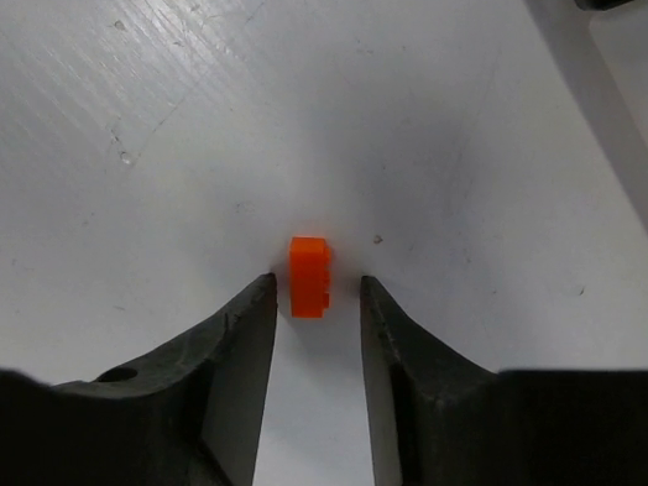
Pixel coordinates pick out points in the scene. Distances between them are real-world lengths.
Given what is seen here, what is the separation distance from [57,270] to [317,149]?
0.306 feet

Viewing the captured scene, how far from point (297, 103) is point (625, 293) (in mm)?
114

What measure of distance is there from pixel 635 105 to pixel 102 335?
167 millimetres

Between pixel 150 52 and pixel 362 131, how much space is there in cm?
5.8

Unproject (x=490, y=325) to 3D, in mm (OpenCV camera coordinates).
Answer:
(53, 26, 155)

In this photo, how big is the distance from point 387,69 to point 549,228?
6.5 cm

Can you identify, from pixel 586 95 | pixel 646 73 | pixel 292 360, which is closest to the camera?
pixel 646 73

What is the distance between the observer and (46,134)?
134 millimetres

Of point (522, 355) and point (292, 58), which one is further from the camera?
point (522, 355)

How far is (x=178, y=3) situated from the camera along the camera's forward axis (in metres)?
0.115

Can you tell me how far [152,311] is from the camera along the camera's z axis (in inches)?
6.34

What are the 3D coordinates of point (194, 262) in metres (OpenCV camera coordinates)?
(-0.040, 0.006, 0.151)

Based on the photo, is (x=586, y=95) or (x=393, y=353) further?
(x=586, y=95)

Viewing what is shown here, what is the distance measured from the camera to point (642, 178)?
0.415 ft

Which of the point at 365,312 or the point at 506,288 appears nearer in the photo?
the point at 365,312

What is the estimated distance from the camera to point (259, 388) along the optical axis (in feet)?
0.390

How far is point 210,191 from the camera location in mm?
138

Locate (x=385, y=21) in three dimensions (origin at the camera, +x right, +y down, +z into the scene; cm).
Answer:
(1.5, -5.3, 11.4)

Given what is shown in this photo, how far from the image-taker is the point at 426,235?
141 millimetres

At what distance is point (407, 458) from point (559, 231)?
10.3 centimetres

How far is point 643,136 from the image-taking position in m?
0.097

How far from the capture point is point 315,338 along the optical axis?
6.38 inches

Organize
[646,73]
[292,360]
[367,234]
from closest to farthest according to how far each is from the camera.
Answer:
1. [646,73]
2. [367,234]
3. [292,360]
